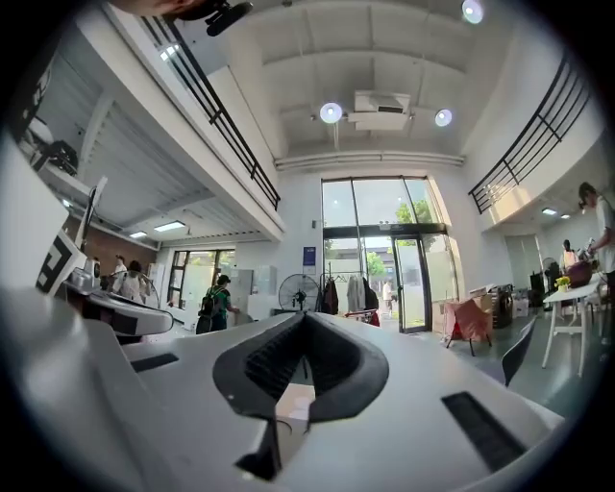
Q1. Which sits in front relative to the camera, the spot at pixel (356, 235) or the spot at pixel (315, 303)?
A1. The spot at pixel (315, 303).

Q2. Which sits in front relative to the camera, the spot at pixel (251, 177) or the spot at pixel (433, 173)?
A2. The spot at pixel (251, 177).

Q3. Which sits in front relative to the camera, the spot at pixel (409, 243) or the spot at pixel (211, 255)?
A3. The spot at pixel (409, 243).

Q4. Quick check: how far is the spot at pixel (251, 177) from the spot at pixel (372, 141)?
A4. 4.03 m.

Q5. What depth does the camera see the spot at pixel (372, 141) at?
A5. 3.95 m.

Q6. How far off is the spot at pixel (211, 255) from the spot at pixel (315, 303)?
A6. 3.71 m.

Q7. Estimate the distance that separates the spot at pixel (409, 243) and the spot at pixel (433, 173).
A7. 2.54 m.

